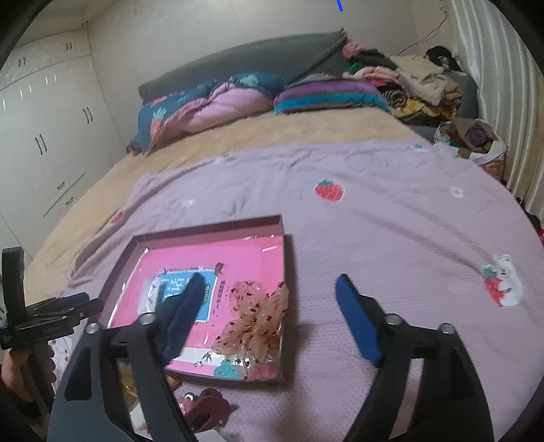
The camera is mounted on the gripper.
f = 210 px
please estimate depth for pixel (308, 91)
91.9 centimetres.

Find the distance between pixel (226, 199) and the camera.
43.8 centimetres.

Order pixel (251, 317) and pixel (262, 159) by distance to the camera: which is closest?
Pixel (251, 317).

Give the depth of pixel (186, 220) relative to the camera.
40.8 centimetres.

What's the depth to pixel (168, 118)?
101.9 centimetres.

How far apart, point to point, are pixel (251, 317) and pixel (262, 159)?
44.8 centimetres.

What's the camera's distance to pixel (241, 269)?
29.0 centimetres.

